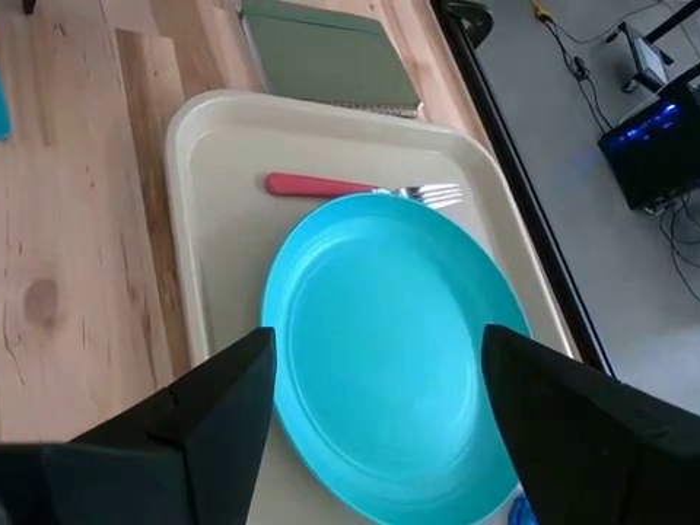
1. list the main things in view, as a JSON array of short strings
["blue plate", "fork", "beige tray", "green notebook", "wooden table", "black gripper fingers", "cables", "black screen"]
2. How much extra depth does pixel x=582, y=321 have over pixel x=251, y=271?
0.152 meters.
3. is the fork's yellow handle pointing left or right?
left, but the handle is red
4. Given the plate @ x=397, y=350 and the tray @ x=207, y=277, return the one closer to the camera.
The tray.
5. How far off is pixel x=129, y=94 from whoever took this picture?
0.347 meters.
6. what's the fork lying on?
It's lying on the tray, next to the plate.
